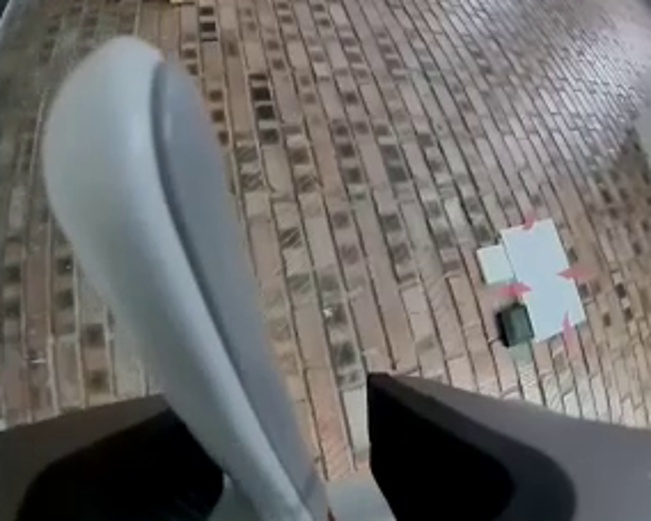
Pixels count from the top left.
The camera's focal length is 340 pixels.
Q1. How much farther into the scene does the point at <569, 28> lie than the point at <590, 111>?
Options: 33.2 cm | 19.2 cm
A1. 19.2 cm

Q2. How much farther into the scene does the point at <381, 83> lie than the point at <351, 467>?
Options: 26.7 cm | 51.7 cm
A2. 26.7 cm

Q3. How much farther into the scene does the point at <445, 109> lie than the point at <555, 379>?
Options: 9.8 cm | 15.0 cm
A3. 15.0 cm

Q4. How far off is the point at <312, 49> from whoever took this picture?
Options: 193.0 cm | 89.4 cm
A4. 89.4 cm

Q5. Compute the norm of the vector from the point at <555, 379> to the point at <312, 49>.
Options: 1155.1 cm | 111.4 cm | 242.9 cm | 529.7 cm
A5. 111.4 cm

